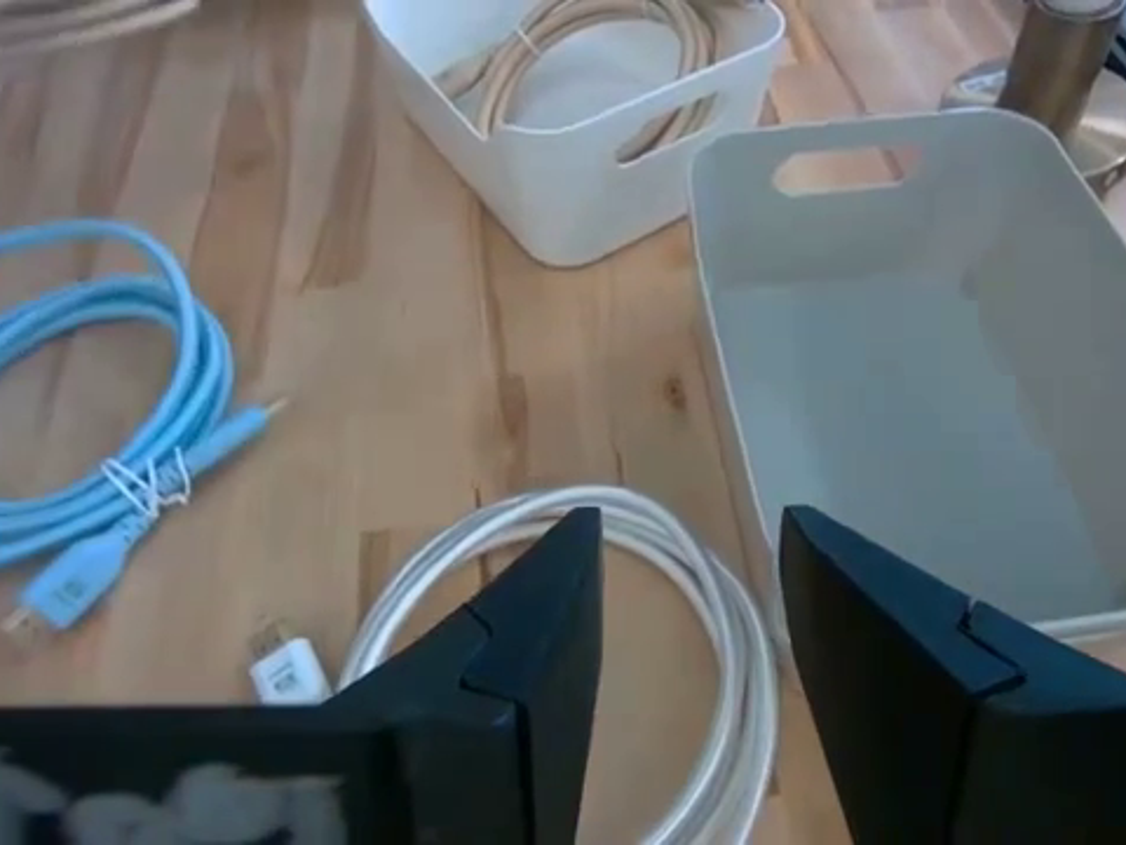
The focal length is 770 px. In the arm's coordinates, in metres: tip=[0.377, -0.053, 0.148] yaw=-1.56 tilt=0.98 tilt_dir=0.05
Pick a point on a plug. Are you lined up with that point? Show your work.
Plug: pixel (73, 583)
Going straight down, the gripper lands at: (703, 765)
Error right in the image ≈ -0.213 m
Error up in the image ≈ 0.058 m
Image right, in the arm's axes = (cos(yaw), sin(yaw)) = (cos(-1.56), sin(-1.56)) = (0.011, -1.000)
Image up, in the arm's axes = (-sin(yaw), cos(yaw)) = (1.000, 0.011)
Move = error right × image right + error up × image up = -0.213 × (0.011, -1.000) + 0.058 × (1.000, 0.011) = (0.056, 0.214) m
Target = tip + move = (0.377, -0.053) + (0.056, 0.214) = (0.433, 0.161) m
Distance to move = √(0.056² + 0.214²) = 0.221 m
Lined up (within 0.02 m)? 0.221 ≥ 0.02, so no
